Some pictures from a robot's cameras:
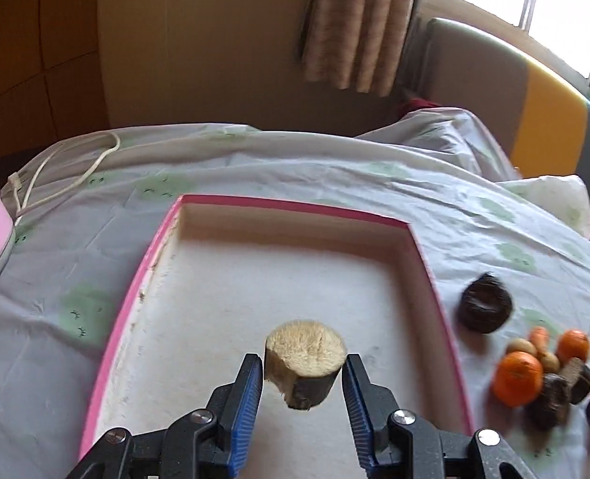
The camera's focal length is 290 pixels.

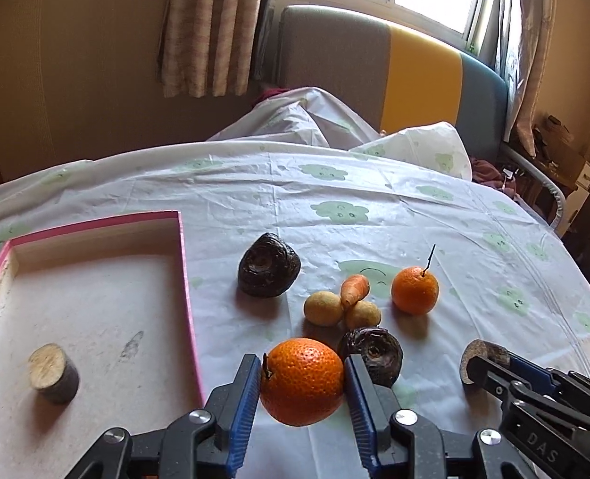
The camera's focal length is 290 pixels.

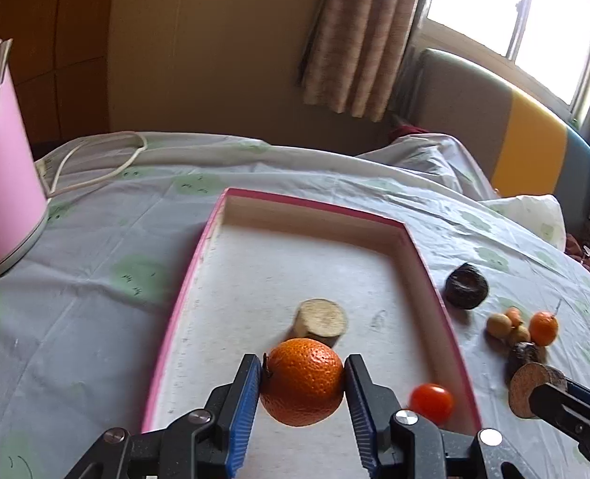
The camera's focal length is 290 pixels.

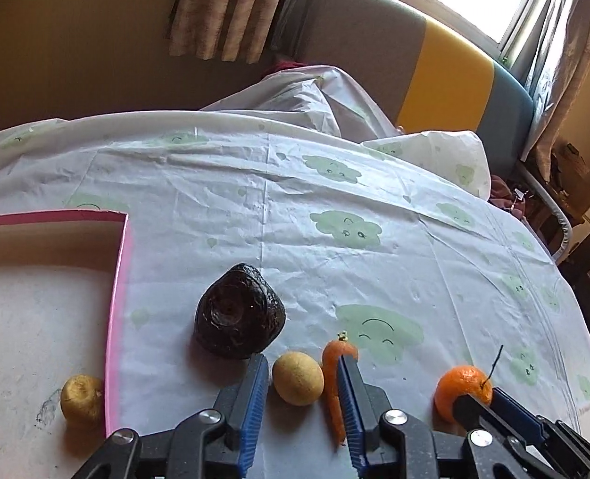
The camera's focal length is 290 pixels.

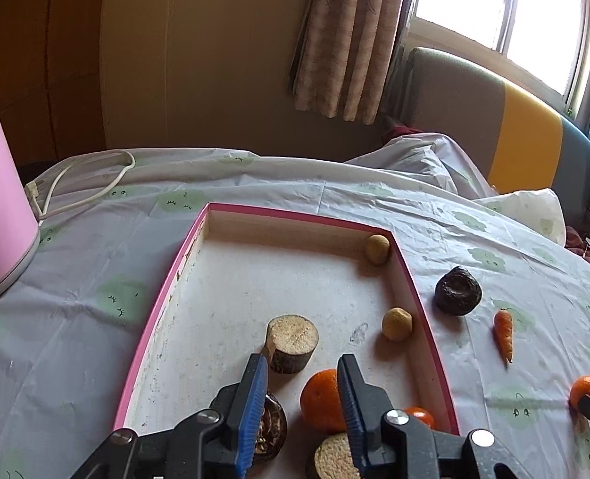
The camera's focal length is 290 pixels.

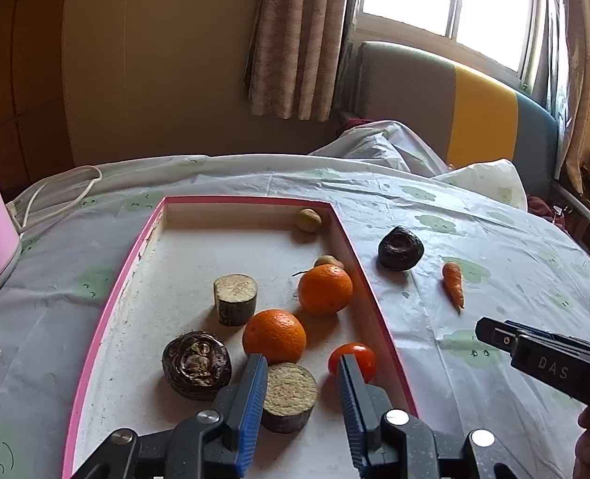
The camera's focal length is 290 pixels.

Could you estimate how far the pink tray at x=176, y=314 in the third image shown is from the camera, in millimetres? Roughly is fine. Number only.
152
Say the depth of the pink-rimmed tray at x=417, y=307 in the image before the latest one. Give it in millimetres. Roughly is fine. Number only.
210
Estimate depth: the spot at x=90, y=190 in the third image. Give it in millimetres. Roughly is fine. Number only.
295
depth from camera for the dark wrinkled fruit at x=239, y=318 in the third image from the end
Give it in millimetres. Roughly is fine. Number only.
137
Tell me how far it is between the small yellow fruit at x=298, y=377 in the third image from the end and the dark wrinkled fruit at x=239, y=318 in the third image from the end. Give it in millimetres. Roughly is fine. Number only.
41
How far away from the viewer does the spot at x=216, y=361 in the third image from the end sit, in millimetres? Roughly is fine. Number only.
141
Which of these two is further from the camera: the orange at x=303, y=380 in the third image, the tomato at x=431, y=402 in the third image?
tomato
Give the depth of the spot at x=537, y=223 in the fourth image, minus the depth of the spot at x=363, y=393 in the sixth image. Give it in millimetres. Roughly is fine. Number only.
1043
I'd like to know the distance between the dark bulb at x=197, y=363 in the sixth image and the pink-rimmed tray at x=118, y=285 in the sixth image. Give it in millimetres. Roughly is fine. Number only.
91
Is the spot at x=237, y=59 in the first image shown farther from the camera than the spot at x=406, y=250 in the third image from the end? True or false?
true
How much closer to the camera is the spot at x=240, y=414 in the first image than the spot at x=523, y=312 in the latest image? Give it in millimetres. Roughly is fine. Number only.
175
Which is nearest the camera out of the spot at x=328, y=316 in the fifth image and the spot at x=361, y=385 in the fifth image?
spot at x=361, y=385 in the fifth image
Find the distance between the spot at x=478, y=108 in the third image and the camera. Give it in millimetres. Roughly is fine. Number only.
858
